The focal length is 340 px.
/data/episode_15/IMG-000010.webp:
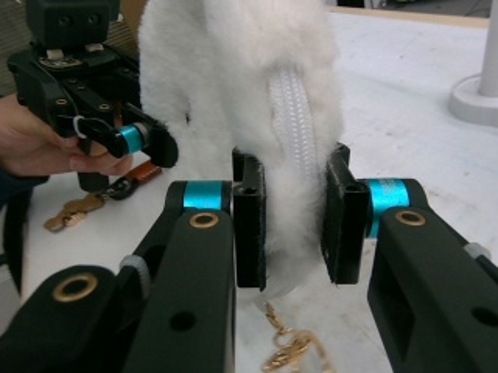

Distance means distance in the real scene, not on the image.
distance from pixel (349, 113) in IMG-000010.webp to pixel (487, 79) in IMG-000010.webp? about 10.7 centimetres
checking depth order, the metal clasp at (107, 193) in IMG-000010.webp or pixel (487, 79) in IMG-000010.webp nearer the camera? pixel (487, 79) in IMG-000010.webp
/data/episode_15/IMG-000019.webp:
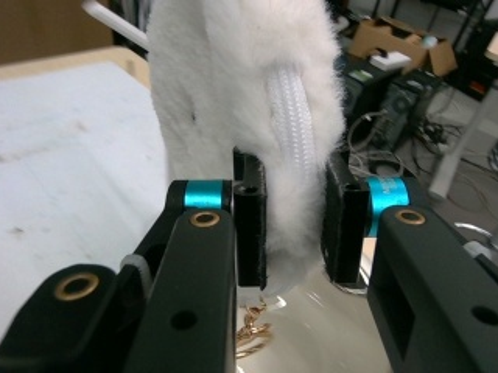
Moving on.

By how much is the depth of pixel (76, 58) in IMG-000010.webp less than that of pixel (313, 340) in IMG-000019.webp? 4.6 centimetres
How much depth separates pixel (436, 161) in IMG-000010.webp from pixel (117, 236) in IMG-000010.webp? about 4.0 centimetres
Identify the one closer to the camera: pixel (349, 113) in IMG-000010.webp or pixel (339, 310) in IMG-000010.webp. pixel (339, 310) in IMG-000010.webp
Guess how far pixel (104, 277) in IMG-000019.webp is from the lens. about 6.2 centimetres
